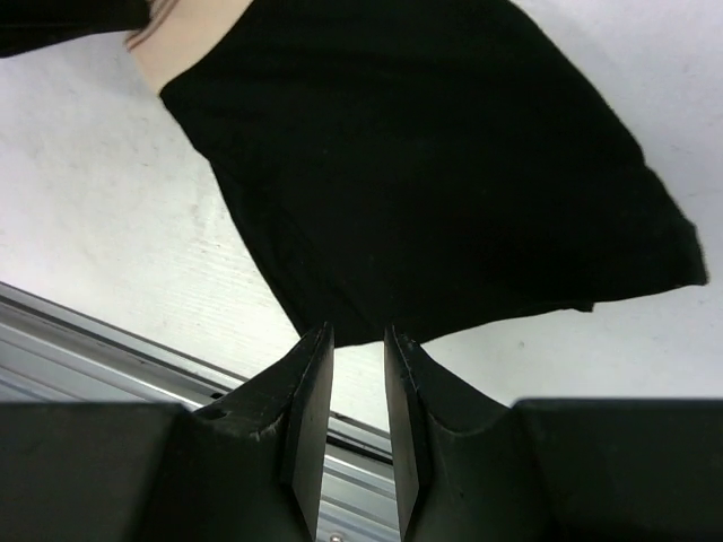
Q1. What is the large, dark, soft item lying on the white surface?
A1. A piece of black fabric

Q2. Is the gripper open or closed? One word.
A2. Open

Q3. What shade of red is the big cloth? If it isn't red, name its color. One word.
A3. Black

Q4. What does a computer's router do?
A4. Forwards data between networks

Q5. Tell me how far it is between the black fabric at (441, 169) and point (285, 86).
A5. Approx. 82 mm.

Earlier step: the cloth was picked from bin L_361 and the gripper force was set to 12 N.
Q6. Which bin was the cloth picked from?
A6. Bin L_361

